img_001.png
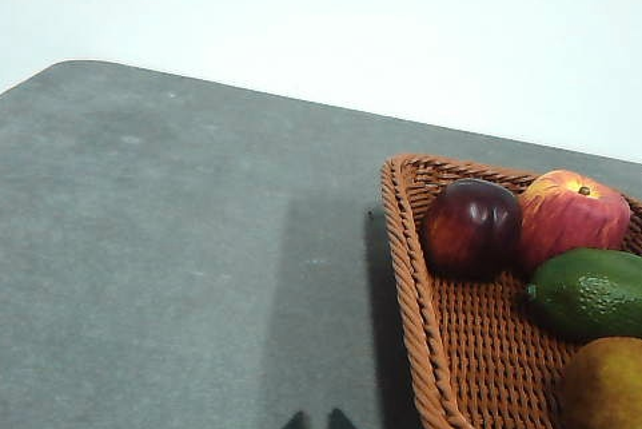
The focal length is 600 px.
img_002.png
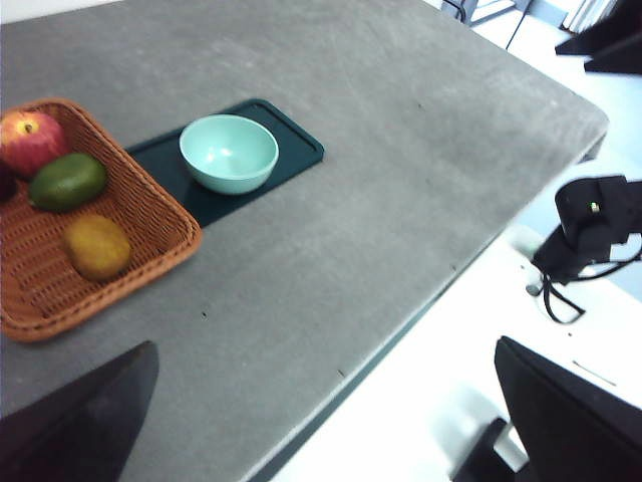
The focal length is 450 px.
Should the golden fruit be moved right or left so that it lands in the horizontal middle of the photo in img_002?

right

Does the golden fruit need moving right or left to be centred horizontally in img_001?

left

